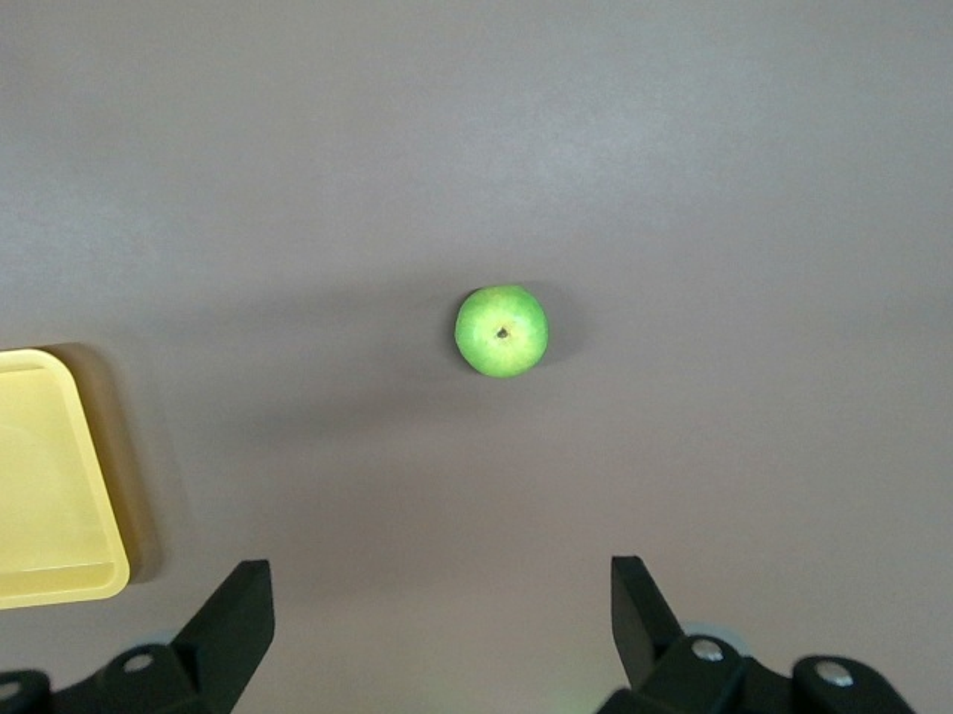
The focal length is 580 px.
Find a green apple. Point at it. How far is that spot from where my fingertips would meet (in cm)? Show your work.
Where the fingertips would meet: at (442, 568), depth ~ 16.4 cm
Green apple: at (501, 333), depth ~ 47.1 cm
Forward = object depth - fingertip depth = 47.1 - 16.4 = 30.7 cm
Right of the fingertips ~ 2.8 cm
Down from the fingertips ~ -8.0 cm
Distance = sqrt(forward**2 + right**2 + down**2) = sqrt(30.7**2 + 2.8**2 + (-8.0)**2) = 31.8 cm
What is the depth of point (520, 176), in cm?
50.4
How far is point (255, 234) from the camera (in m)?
0.52
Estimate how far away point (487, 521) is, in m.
0.59
